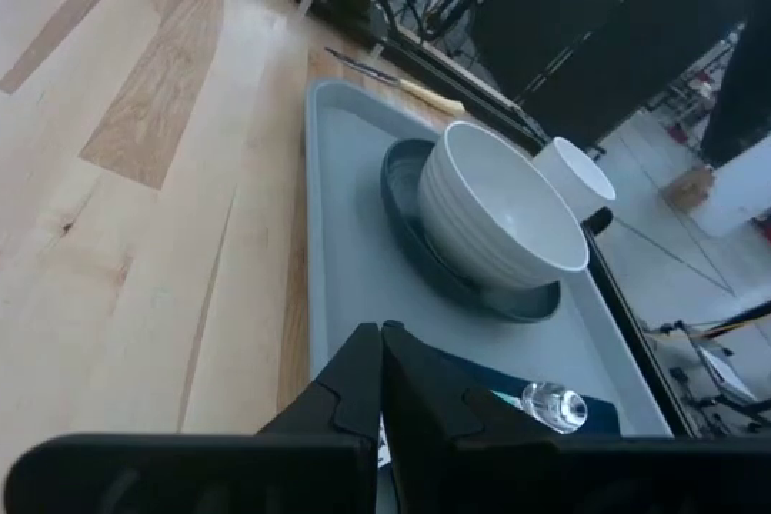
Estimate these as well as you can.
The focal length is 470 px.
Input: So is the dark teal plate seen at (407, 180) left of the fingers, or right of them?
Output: right
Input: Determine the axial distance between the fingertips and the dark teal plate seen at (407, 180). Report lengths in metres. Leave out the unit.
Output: 0.300
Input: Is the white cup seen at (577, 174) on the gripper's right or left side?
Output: right
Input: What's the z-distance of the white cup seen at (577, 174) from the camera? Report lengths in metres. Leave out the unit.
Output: 0.450
